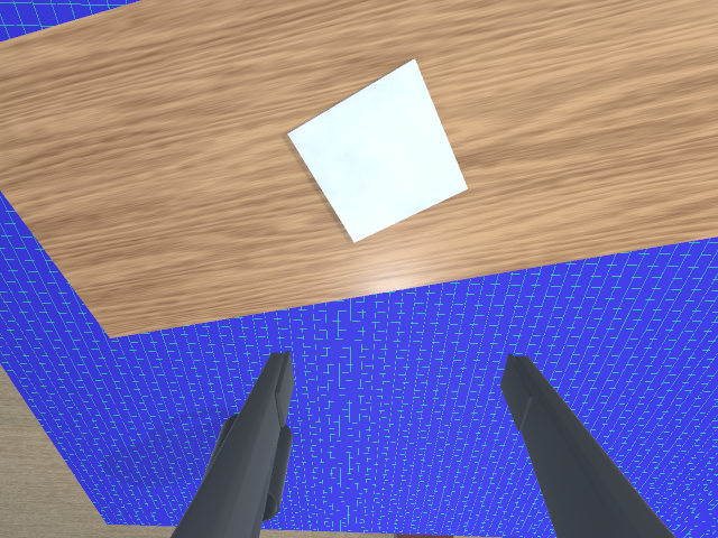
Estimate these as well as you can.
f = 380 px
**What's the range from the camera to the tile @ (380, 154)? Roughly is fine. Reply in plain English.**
Roughly 28 centimeters from the viewpoint.

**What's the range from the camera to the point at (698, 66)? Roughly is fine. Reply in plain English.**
Approximately 25 centimeters.

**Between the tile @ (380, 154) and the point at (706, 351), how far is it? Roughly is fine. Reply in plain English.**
They're about 38 centimeters apart.

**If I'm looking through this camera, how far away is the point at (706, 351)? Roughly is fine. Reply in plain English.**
Approximately 37 centimeters.

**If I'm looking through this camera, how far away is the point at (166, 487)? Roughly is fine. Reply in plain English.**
Close to 53 centimeters.

